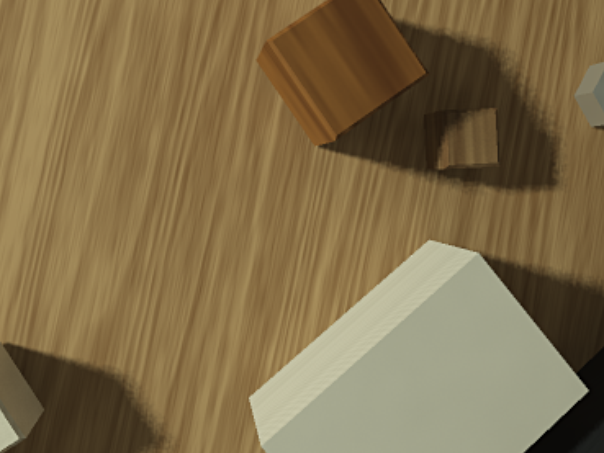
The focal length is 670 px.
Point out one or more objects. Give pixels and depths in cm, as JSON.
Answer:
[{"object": "block", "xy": [413, 403], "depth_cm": 22.6}, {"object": "cube", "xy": [341, 62], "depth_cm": 22.0}]

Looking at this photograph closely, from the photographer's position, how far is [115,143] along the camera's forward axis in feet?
0.820

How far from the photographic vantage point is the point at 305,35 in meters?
0.218

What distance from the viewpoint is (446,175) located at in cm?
27.2

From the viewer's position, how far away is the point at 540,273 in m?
0.281

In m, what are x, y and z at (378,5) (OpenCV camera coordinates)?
(0.026, -0.075, 0.221)

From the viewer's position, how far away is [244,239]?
26.0cm

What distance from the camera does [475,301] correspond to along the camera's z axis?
0.227 meters

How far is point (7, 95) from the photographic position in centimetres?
24.2

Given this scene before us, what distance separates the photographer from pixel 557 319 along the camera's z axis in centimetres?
28.4

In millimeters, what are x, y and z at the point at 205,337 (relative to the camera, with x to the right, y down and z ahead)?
(-37, 42, 261)
